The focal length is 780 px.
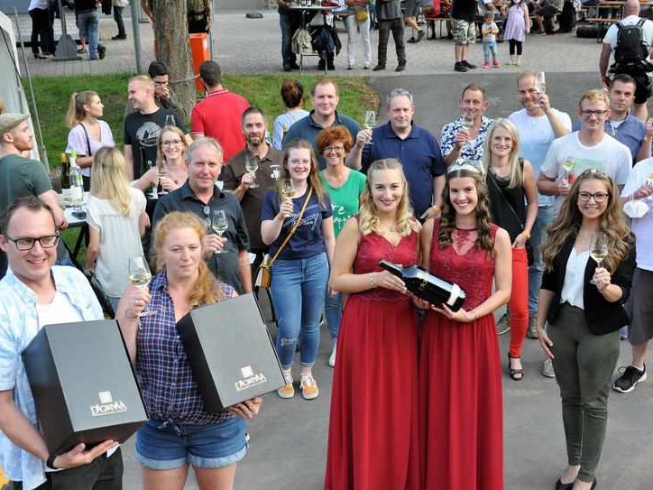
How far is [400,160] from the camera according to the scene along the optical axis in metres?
6.68

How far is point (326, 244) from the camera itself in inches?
234

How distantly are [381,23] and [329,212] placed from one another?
31.5ft

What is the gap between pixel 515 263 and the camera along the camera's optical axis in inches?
239

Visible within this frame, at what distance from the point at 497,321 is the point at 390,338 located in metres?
3.09

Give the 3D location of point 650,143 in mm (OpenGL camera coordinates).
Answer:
(2855, 889, -6909)

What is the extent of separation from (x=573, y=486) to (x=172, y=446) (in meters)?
2.54

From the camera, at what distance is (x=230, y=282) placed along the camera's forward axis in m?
5.46

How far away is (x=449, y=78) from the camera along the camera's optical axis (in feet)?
47.9

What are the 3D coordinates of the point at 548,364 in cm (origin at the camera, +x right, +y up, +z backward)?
(180, -96, -635)

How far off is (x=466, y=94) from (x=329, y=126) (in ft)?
4.12

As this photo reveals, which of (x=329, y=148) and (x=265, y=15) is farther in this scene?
(x=265, y=15)

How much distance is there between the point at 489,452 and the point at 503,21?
1740 cm

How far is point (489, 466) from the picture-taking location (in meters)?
4.43

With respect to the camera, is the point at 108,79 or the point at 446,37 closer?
the point at 108,79

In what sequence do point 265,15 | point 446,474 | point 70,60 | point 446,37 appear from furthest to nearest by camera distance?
point 265,15 → point 446,37 → point 70,60 → point 446,474

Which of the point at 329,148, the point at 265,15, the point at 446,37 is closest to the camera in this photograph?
the point at 329,148

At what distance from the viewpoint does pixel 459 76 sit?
579 inches

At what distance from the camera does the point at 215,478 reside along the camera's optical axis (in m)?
3.78

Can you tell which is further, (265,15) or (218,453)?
(265,15)

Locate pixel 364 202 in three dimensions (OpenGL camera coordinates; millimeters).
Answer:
(230, 254, -4692)

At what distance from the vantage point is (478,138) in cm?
694

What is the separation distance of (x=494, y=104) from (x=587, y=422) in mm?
9560
